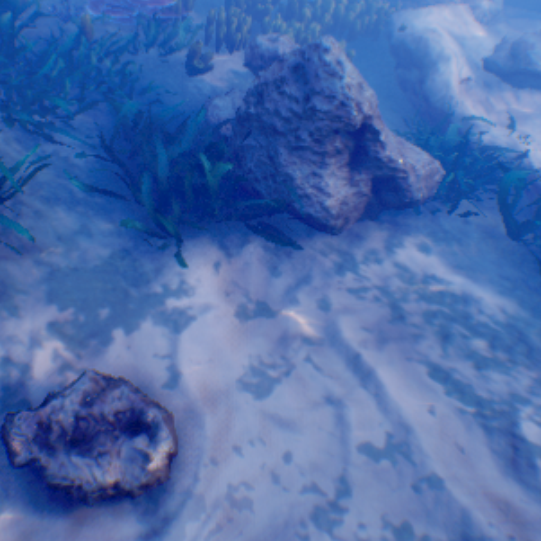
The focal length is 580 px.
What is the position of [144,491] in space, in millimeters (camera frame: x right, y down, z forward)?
(-989, 1649, 4738)

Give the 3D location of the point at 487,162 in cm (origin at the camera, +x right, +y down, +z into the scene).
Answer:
(337, -174, 901)

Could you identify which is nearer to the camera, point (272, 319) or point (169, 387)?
point (169, 387)

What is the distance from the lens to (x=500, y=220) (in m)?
8.28

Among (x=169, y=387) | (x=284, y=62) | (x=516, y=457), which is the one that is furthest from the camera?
(x=284, y=62)

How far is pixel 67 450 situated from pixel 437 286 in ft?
14.0

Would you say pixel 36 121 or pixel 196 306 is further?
pixel 36 121

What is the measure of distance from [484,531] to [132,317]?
3497 mm

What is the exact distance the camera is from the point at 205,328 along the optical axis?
5968 mm

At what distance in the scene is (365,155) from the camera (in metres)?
6.95

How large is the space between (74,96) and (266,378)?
4996mm

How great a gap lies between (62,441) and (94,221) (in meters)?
2.75

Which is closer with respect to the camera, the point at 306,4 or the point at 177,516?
the point at 177,516

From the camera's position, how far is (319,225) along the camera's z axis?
23.0 ft

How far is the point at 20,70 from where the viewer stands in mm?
7744

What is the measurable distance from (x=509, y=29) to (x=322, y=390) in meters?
10.8

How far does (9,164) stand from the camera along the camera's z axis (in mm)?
6533

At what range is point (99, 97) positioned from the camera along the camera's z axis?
8.00 m

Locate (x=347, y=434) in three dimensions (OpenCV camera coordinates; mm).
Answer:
(622, 1301, 5136)

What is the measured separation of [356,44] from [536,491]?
892 cm

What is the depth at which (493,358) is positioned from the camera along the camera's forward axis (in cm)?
590

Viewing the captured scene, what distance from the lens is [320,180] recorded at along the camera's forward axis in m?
6.74

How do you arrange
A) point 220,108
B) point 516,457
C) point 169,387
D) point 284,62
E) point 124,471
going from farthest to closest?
1. point 220,108
2. point 284,62
3. point 169,387
4. point 516,457
5. point 124,471
